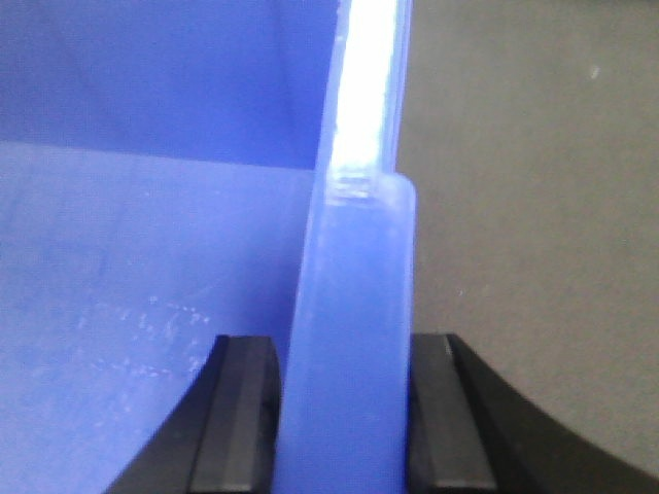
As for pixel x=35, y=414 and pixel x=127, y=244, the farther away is pixel x=127, y=244.
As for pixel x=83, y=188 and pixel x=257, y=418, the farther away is pixel x=83, y=188.
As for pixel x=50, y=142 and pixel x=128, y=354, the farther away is pixel x=50, y=142.
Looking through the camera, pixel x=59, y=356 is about 269 millimeters away.
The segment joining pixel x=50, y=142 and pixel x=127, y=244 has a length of 88 millimeters.
